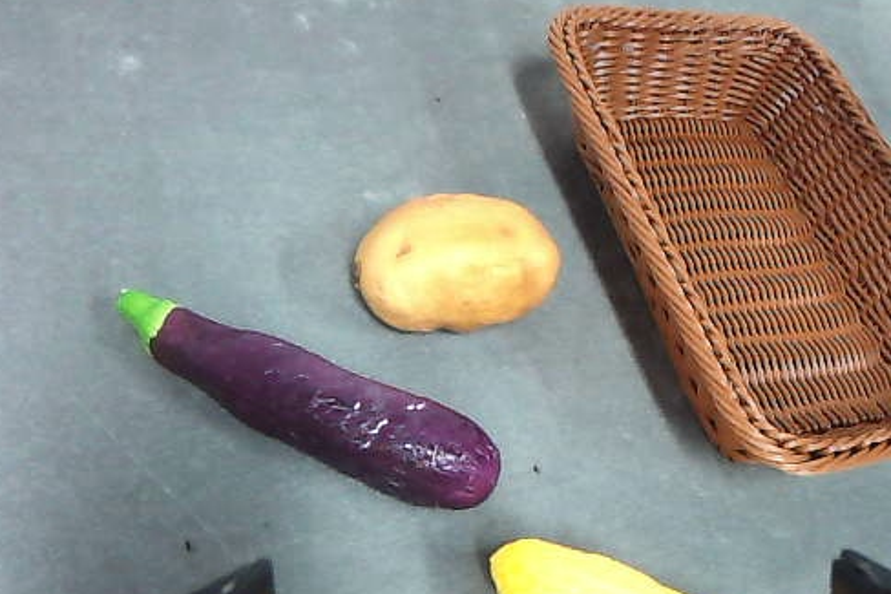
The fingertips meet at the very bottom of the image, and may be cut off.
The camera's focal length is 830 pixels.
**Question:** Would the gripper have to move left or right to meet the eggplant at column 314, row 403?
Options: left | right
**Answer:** left

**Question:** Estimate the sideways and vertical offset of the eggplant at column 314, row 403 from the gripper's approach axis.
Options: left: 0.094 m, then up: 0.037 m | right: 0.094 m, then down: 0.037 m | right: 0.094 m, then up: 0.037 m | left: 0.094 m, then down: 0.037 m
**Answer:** left: 0.094 m, then down: 0.037 m

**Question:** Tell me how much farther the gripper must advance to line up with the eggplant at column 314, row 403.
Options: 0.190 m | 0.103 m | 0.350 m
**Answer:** 0.190 m

